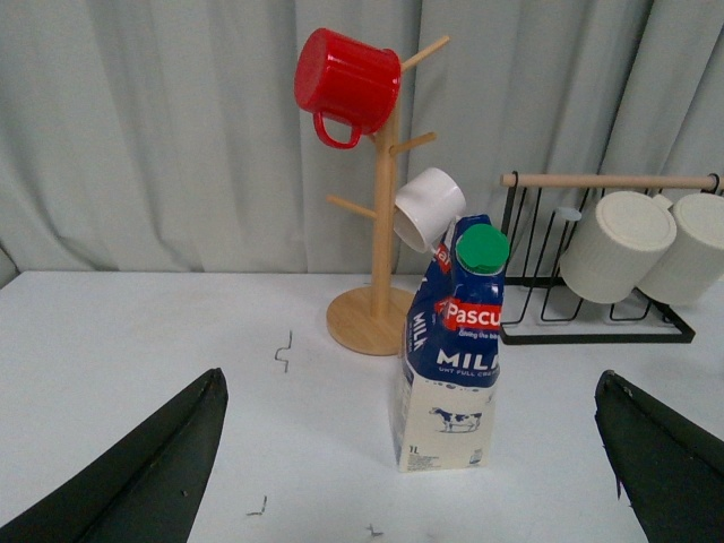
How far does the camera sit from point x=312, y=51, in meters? 0.366 meters
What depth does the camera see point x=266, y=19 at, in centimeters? 44.4 centimeters
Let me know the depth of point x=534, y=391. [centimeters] 45.1 centimeters
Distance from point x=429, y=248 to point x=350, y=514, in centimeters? 27.4 centimeters
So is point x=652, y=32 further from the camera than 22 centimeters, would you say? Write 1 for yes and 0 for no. 1
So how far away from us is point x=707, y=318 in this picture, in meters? 0.567 meters
